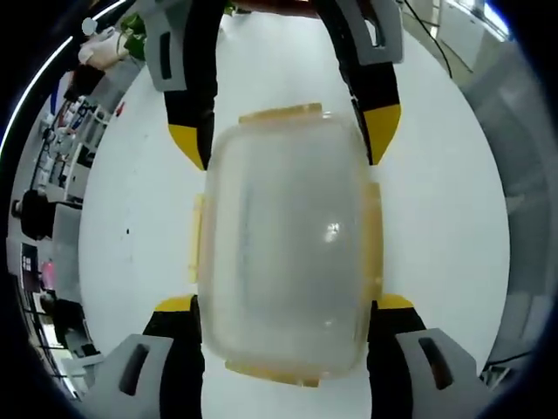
* **the surface at (330, 255) range from camera (cm):** 13.5
* **point-to-point distance the surface at (421, 310)–the surface at (331, 300) (cm):** 9.9
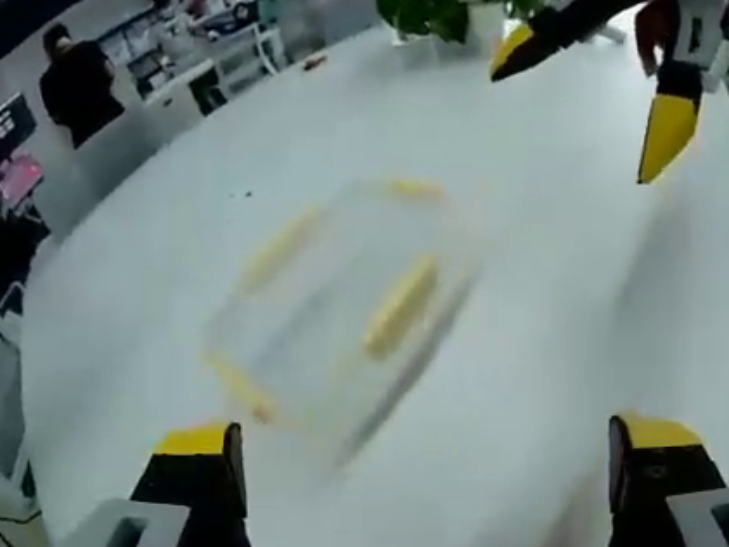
* **the surface at (187, 120) range from camera (cm):** 234.1
* **point-to-point distance the surface at (523, 225)–the surface at (483, 428) (cm):** 17.8
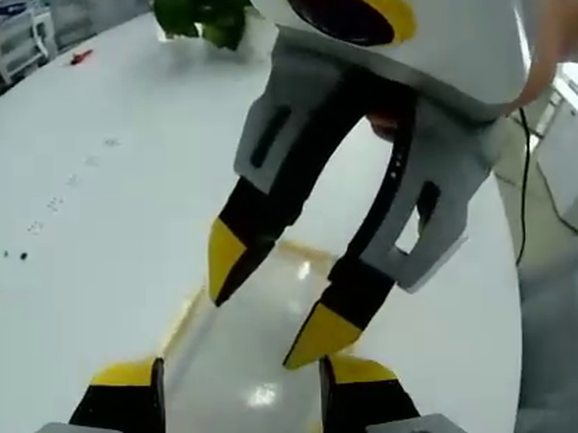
* **the surface at (286, 405) range from camera (cm):** 19.9
* **point-to-point distance the surface at (286, 405)–the surface at (385, 343) (cm):** 10.4
